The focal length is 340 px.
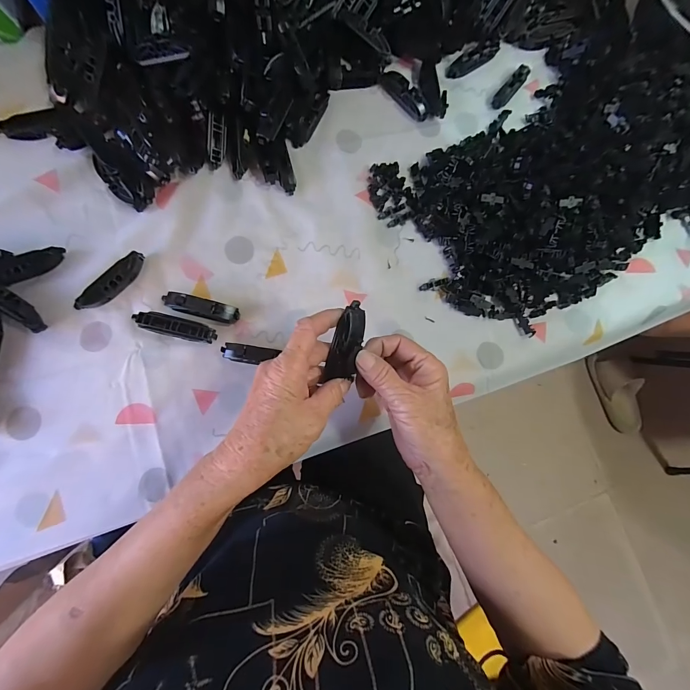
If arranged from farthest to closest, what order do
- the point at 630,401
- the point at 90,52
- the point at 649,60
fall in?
the point at 630,401 > the point at 649,60 > the point at 90,52

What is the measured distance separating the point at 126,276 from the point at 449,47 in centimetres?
49.1

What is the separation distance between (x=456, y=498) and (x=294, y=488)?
8.20 inches

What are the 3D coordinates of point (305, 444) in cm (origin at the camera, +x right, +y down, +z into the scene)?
(-2.9, 7.3, 25.2)

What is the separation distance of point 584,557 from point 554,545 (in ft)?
0.37

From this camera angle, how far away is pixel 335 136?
41.2 cm

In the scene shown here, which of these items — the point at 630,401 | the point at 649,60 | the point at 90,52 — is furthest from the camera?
the point at 630,401

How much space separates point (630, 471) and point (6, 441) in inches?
67.18

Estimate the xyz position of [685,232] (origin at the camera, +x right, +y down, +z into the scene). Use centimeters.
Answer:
(44.3, -14.6, 44.2)

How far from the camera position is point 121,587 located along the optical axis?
221 mm

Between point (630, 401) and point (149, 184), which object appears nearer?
point (149, 184)

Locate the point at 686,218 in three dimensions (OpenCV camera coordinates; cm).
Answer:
(44.4, -16.5, 44.3)

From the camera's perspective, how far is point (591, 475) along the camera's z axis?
38.03 inches

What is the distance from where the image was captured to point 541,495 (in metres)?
0.96

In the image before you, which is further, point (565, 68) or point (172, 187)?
point (565, 68)

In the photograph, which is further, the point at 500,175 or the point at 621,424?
the point at 621,424

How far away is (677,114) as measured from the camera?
395 mm

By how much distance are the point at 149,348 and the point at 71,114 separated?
0.28 meters

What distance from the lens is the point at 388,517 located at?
39.9 cm

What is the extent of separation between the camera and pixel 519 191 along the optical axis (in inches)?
15.50

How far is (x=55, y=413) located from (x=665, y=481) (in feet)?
5.31

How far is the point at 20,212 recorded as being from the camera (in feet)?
1.19

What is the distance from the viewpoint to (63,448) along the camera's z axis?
0.33 m
